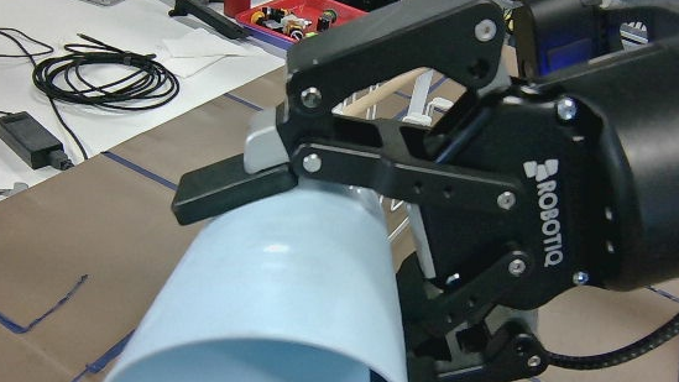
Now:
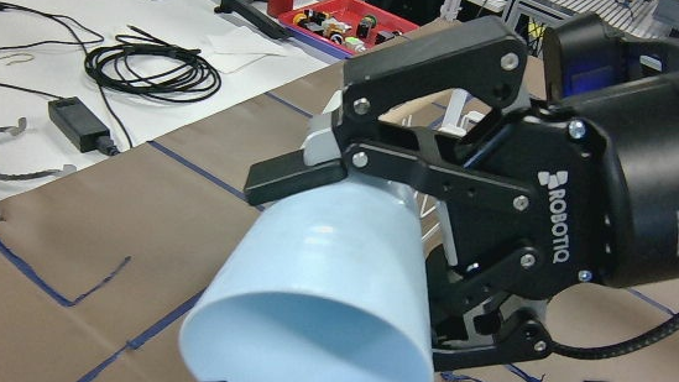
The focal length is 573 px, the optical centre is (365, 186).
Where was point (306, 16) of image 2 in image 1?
[264, 14]
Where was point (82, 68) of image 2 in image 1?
[31, 81]
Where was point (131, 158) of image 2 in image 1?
[85, 171]
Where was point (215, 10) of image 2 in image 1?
[170, 13]
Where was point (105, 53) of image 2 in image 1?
[55, 64]
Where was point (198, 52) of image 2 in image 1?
[153, 57]
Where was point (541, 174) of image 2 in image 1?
moved
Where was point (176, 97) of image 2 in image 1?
[132, 104]
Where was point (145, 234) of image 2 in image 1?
[102, 250]
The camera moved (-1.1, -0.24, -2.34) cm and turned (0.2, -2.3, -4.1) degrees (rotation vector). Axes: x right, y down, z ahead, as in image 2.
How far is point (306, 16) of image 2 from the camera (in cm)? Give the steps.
In image 1: (264, 14)
Lens distortion: small
With the camera's turn undone = (264, 14) rotated by (-0.2, 2.3, 4.1) degrees = (300, 11)
Shift in x = 300 − 306 = -6 px, too small to triangulate
Depth ≈ 137.1 cm
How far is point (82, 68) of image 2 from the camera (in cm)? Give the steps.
In image 1: (31, 81)
Lens distortion: small
With the camera's turn undone = (31, 81) rotated by (-0.2, 2.3, 4.1) degrees = (69, 63)
Shift in x = 69 − 82 = -13 px
Pixels from centre = 69 − 365 = -296 px
Depth = (focal length × move right − pixels from centre × move ahead) / shift = (573 × (-1.1) − (-296) × (-2.34)) / (-13) = (-630.3 − 692.64) / (-13) = -1322.94 / (-13) = 101.8 cm
